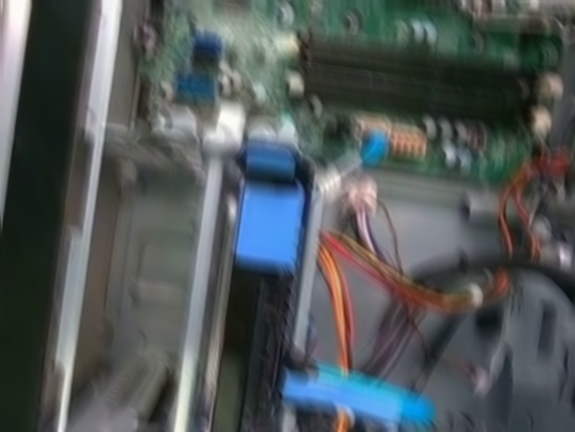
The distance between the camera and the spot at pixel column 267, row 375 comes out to 0.207 m.
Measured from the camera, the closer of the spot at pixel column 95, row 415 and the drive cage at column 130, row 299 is the spot at pixel column 95, row 415.
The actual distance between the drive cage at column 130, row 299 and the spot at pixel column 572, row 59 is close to 0.315 m.
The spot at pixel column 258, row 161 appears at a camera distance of 0.197 m.
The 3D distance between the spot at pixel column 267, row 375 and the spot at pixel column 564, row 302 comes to 0.190 m.
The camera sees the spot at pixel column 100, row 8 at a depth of 0.189 m.
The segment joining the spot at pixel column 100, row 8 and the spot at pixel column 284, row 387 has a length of 0.136 m.
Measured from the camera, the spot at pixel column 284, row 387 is 0.175 m away.
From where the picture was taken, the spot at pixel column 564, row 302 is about 0.317 m away.
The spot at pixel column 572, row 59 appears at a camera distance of 0.377 m.
